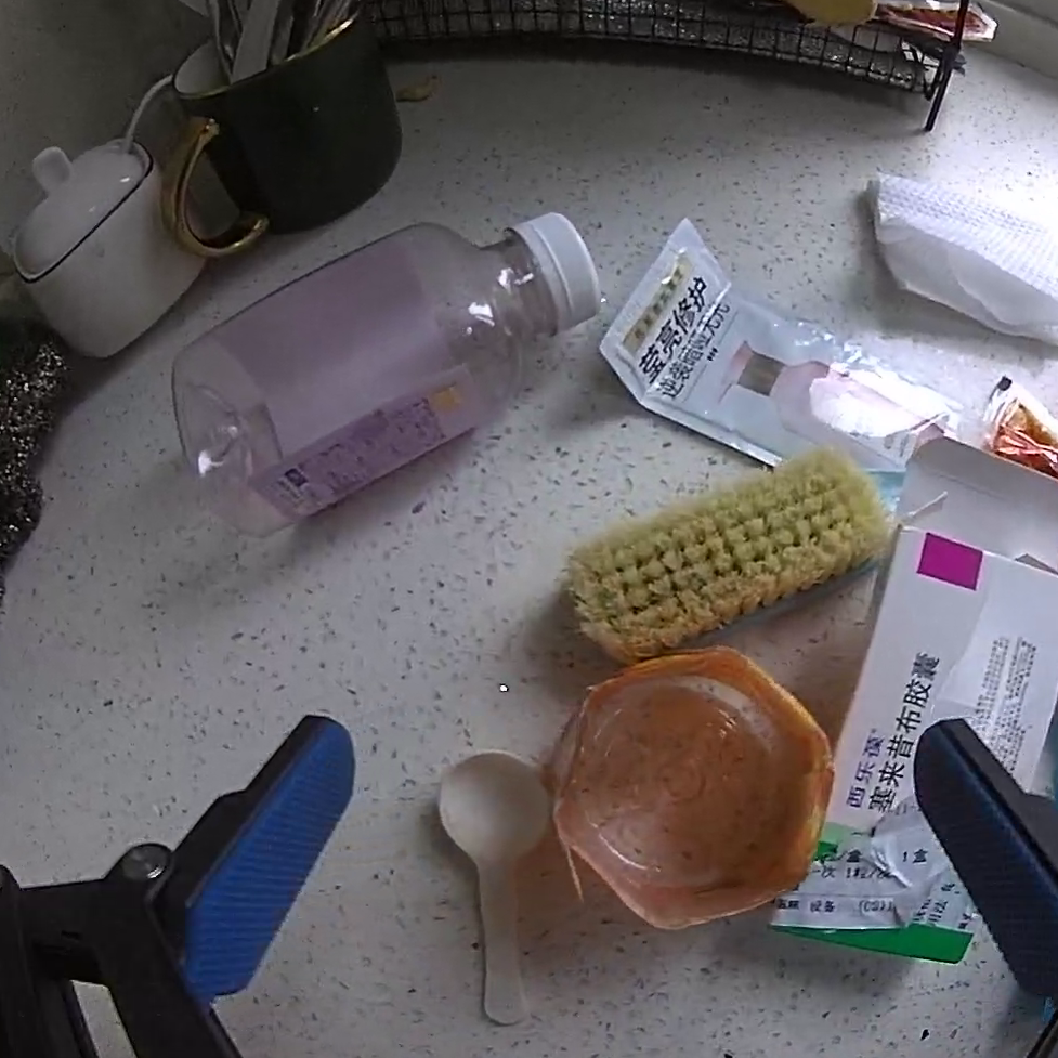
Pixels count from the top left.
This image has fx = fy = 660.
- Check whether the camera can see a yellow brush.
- Yep.
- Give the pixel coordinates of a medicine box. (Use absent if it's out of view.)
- 955,667
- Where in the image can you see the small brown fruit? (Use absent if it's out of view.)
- absent
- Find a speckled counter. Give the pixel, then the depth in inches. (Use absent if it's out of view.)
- 208,667, 7.3 in
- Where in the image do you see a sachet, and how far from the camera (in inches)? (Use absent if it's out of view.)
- 706,342, 8.8 in
